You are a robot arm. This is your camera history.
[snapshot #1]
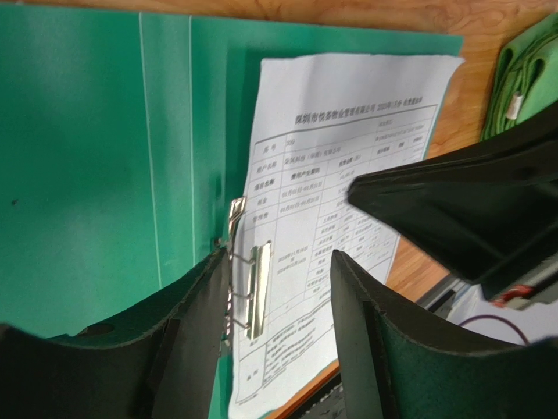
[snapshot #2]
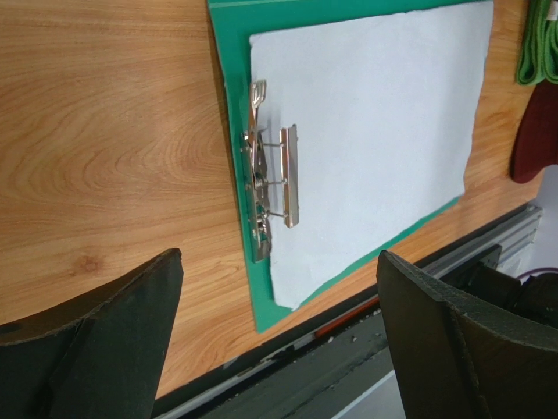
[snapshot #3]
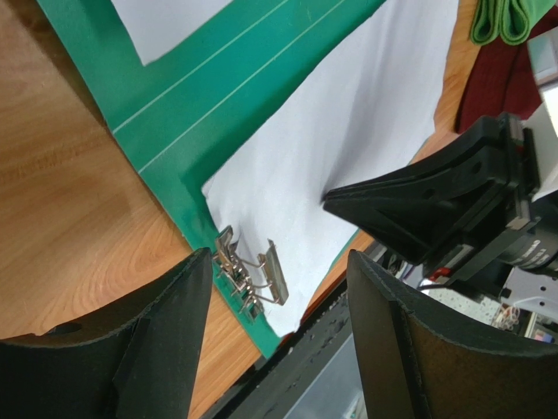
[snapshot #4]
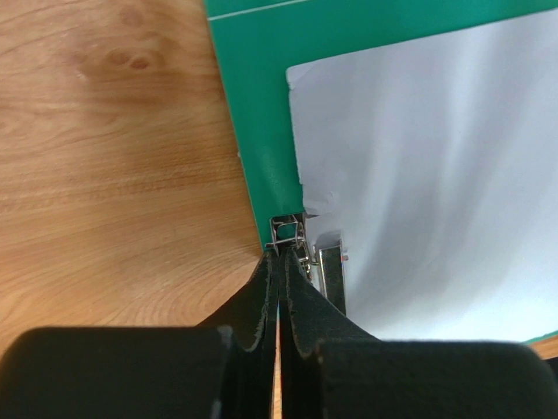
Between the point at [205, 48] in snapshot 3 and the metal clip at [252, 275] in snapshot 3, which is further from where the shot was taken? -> metal clip at [252, 275] in snapshot 3
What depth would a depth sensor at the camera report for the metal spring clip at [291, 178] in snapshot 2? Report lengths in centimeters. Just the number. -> 26.1
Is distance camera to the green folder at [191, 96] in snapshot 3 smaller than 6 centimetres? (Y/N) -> N.
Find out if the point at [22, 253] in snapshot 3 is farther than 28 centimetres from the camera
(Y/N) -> N.
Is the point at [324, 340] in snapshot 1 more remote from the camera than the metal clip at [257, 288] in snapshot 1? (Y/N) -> Y.
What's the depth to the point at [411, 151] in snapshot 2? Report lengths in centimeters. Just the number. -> 36.8
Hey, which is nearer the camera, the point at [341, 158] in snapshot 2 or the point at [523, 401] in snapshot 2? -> point at [523, 401] in snapshot 2
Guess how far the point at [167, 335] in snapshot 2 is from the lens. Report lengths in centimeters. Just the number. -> 13.1
